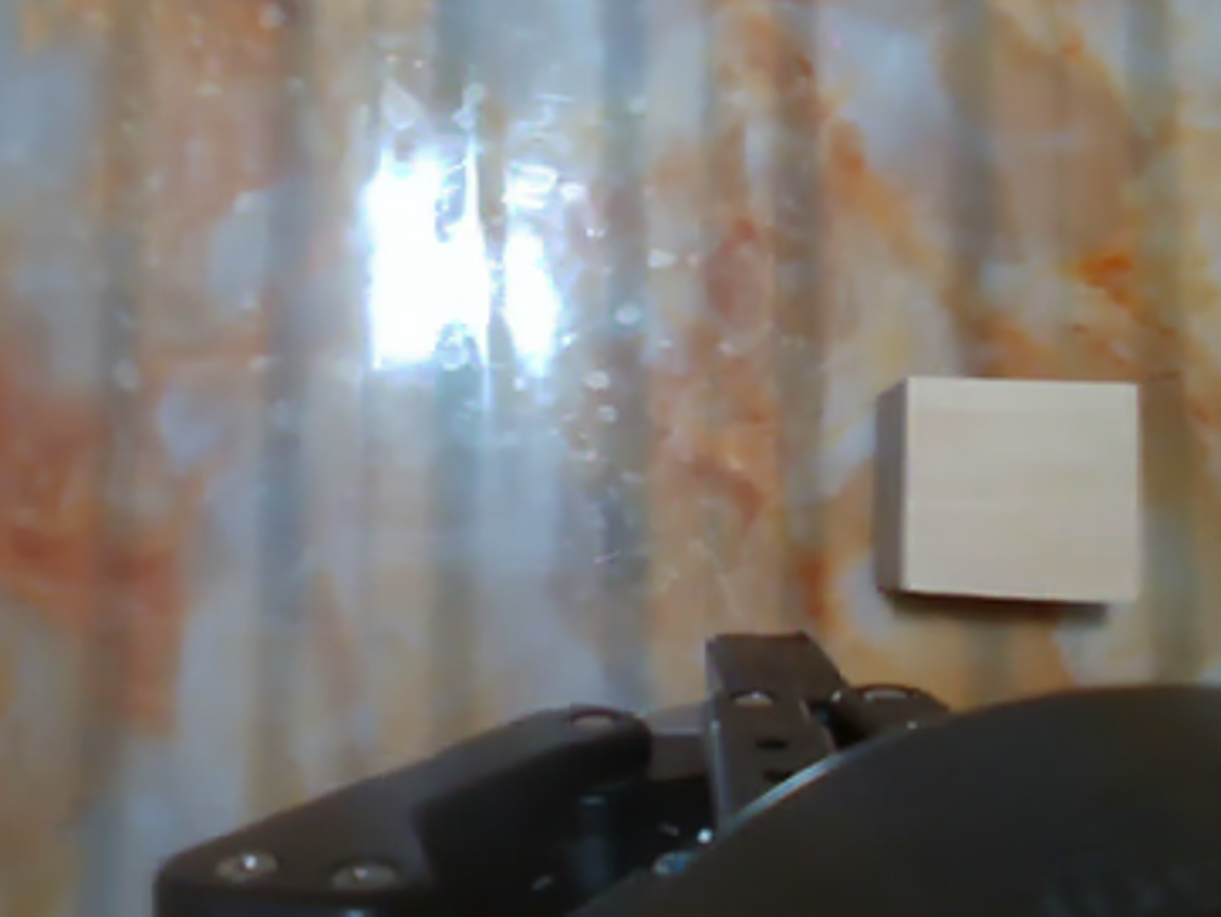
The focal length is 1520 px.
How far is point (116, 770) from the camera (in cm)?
39.6
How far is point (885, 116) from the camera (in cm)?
40.3
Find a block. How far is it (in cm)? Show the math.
Pixel: (1010, 456)
Edges: (1007, 597), (1013, 381)
Apparent size = √((1013 − 1007)² + (597 − 381)²) = 216 px
Real size ≈ 4.8 cm
Distance = focal length × real size / apparent size = 1520 × 4.8 / 216 = 33.8 cm
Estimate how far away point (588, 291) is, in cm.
40.3
